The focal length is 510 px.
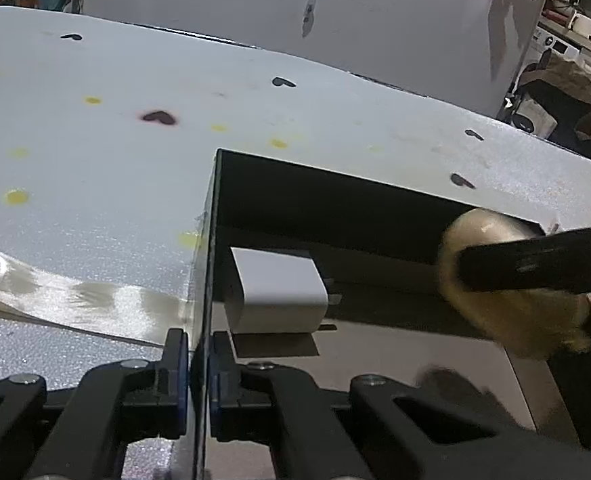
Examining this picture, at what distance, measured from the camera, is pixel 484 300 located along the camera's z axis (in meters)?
0.206

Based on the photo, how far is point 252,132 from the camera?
0.415m

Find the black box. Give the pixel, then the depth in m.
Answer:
[336,184], 0.244 m

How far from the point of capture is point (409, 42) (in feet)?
3.795

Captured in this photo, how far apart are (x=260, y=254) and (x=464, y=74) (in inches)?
45.18

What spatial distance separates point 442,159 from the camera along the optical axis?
0.497 meters

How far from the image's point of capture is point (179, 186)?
12.50 inches

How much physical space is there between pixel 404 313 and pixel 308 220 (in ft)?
0.255

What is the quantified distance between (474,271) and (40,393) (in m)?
0.173

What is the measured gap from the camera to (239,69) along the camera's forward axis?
53.7 centimetres

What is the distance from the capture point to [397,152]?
0.472 metres

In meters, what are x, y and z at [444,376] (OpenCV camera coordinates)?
(0.079, 0.069, 0.248)

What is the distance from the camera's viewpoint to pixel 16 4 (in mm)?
784

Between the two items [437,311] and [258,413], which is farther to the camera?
[437,311]

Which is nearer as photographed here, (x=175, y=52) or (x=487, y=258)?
(x=487, y=258)

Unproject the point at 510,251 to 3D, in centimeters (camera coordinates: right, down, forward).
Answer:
(8.4, 0.5, 18.4)

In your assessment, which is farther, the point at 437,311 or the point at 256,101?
the point at 256,101

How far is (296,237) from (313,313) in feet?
0.150
